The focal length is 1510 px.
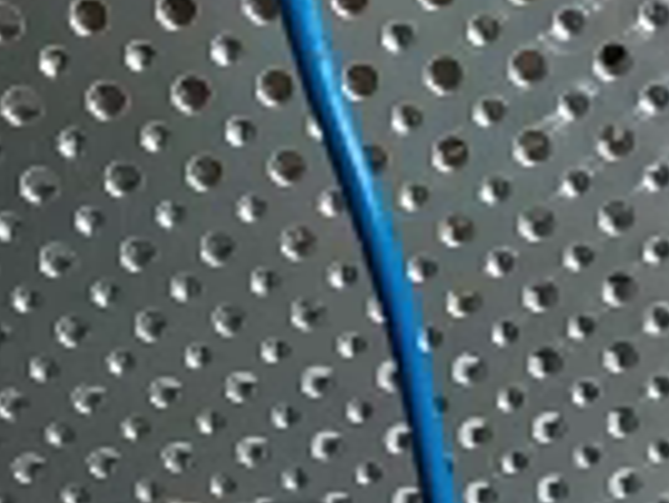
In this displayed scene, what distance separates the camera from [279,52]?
14.21 inches

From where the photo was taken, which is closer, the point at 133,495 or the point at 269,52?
the point at 269,52

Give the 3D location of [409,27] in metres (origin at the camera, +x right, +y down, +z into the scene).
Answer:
(0.018, -0.053, 0.362)

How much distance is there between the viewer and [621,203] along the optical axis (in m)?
0.378

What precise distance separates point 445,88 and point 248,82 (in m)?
0.046

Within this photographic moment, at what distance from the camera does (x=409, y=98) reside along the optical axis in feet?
1.197

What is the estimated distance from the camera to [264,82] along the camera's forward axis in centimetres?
36.8

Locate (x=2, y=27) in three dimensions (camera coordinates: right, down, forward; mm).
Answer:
(-76, -51, 366)

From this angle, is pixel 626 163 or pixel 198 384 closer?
pixel 626 163

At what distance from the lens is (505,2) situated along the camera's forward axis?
354mm

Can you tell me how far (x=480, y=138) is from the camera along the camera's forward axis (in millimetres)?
367

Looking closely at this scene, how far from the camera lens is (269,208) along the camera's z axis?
14.90 inches

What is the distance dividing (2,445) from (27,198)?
0.072 m

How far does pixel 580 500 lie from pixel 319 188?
0.379 feet

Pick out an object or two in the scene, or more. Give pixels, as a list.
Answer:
- blue cable (339,158)

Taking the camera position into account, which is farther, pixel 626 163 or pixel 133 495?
pixel 133 495

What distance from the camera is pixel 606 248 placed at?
0.378 metres

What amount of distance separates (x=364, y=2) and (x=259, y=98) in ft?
0.111
